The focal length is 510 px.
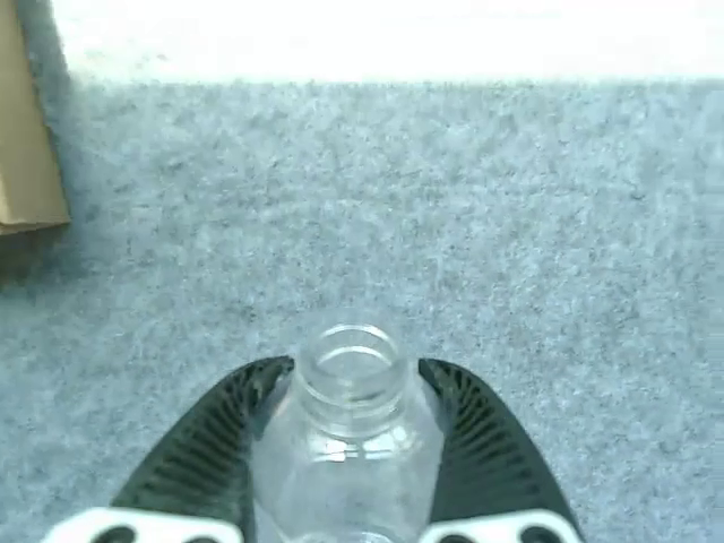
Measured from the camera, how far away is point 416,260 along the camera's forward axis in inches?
7.85

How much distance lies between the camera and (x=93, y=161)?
18.4cm

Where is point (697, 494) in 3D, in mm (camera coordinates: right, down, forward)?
(144, 99, 227)

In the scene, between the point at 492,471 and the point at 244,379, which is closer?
the point at 492,471

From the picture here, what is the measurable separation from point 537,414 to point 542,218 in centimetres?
8.2

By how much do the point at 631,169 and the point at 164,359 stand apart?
0.20 meters

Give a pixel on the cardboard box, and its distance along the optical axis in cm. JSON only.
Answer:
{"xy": [25, 146], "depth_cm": 16.5}

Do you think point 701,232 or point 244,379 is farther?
point 701,232

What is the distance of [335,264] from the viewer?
7.74 inches

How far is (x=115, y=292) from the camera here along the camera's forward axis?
19.1 cm

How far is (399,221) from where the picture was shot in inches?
7.74

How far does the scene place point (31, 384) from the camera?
193 millimetres

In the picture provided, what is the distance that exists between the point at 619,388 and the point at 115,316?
20.4cm

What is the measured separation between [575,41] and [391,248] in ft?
0.34

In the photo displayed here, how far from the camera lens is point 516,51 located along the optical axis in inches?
7.48

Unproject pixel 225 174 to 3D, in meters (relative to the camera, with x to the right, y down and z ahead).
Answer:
(-0.055, -0.036, 0.188)

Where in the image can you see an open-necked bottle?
[348,437]

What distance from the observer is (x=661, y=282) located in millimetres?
210

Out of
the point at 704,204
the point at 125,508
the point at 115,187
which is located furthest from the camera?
the point at 704,204
